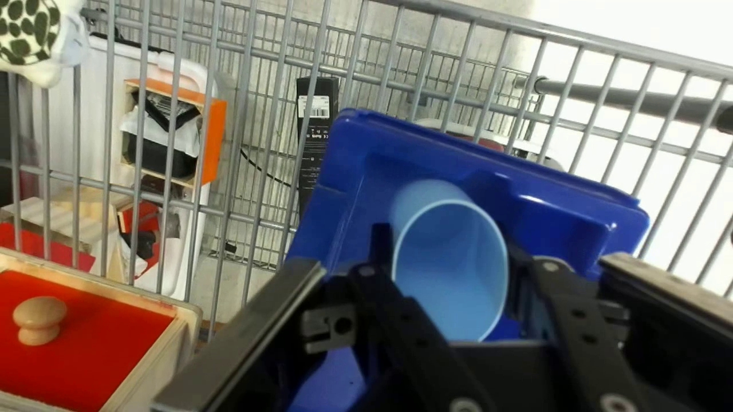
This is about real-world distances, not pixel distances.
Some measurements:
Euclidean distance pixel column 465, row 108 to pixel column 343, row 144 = 79 cm
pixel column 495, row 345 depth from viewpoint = 10 cm
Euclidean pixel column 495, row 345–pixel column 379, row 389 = 3 cm
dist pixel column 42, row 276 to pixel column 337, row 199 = 23 cm
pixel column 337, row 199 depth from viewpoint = 19 cm
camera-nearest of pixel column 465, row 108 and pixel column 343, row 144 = pixel column 343, row 144
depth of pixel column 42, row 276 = 28 cm
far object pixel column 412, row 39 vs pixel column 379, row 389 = pixel column 412, row 39
